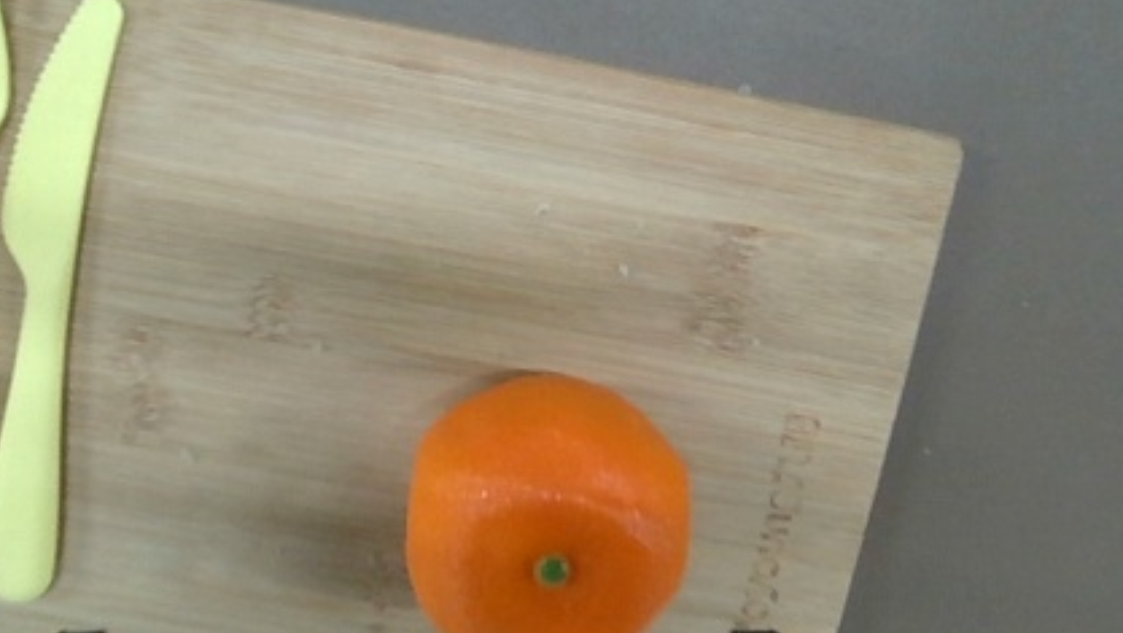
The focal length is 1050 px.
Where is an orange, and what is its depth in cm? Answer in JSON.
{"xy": [548, 496], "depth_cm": 24.5}
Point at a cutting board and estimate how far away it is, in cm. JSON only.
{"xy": [356, 219], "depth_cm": 28.8}
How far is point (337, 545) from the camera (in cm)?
30.5
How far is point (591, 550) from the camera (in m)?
0.245
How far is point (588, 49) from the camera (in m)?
0.293
